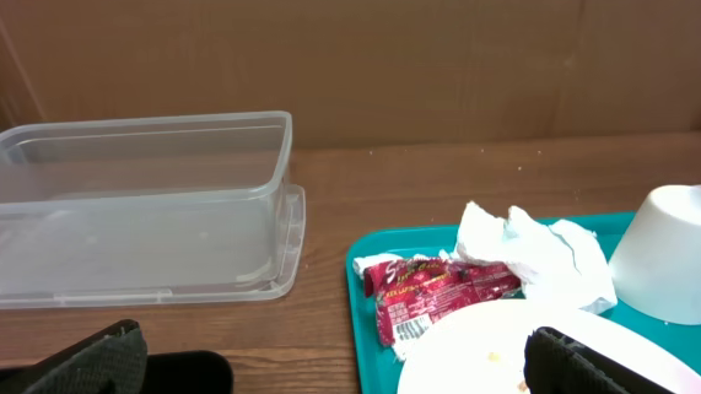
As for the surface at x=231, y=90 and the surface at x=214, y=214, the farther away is the surface at x=231, y=90.
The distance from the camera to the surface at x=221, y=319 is 31.9 cm.
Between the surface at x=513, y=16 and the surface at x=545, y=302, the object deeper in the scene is the surface at x=513, y=16.
